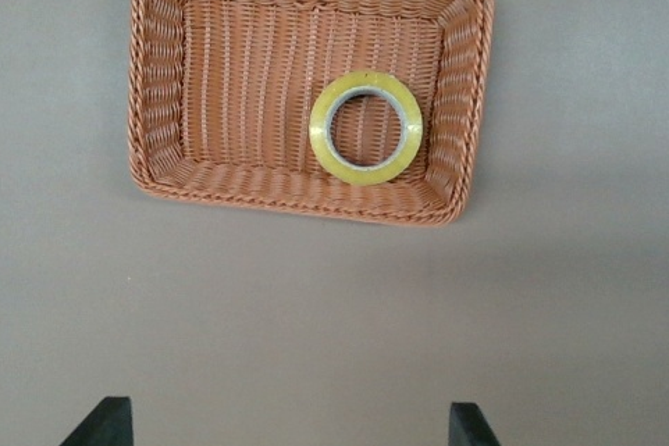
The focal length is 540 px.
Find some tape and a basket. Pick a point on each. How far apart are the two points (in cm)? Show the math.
Tape: at (363, 82), depth ≈ 53.5 cm
Basket: at (242, 31), depth ≈ 57.4 cm
Difference in the image plane ≈ 14.2 cm
Depth difference = 57.4 - 53.5 = 3.9 cm
Distance = √(difference in the image plane² + depth difference²) = √(14.2² + 3.9²) = 14.7 cm
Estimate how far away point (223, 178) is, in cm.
58.1
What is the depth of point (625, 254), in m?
0.610
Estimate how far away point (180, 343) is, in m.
0.645
